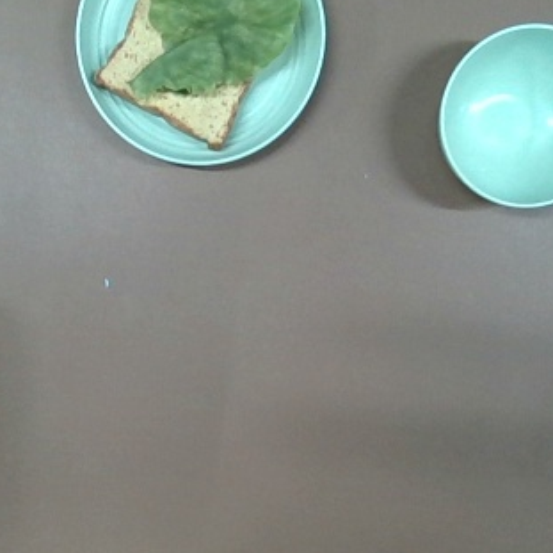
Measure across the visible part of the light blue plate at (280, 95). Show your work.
True span: about 20.0 cm
Edges: (77, 35), (324, 35)
Span in the image = 324 - 77 = 247 px
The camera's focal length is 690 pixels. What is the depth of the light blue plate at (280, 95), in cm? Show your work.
Distance from the camera = focal length * true span / span in the image = 690 * 20.0 / 247 = 55.9 cm
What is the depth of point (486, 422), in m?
0.601
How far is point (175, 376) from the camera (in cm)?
60.7
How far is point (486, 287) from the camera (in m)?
0.587
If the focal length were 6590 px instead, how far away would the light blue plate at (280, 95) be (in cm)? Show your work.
Distance from the camera = focal length * true span / span in the image = 6590 * 20.0 / 247 = 533.6 cm
